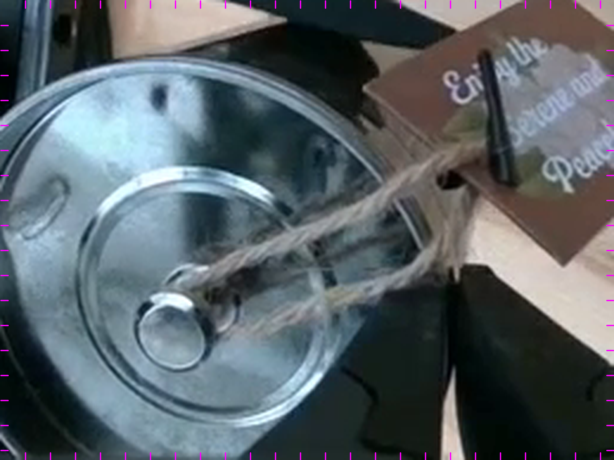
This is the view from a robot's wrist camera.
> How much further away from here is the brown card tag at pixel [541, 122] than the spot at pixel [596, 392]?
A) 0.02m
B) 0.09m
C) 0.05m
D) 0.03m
C
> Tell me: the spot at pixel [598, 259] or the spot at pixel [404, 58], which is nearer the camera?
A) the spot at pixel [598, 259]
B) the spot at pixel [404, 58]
B
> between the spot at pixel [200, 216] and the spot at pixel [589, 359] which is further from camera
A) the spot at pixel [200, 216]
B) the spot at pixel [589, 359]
A
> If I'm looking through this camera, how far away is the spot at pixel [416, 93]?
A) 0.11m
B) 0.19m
A
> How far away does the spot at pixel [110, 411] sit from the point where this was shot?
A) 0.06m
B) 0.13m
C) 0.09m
B
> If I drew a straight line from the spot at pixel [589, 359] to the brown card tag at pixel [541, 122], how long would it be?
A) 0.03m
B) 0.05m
B
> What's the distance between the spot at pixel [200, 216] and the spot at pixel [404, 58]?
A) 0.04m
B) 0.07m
A
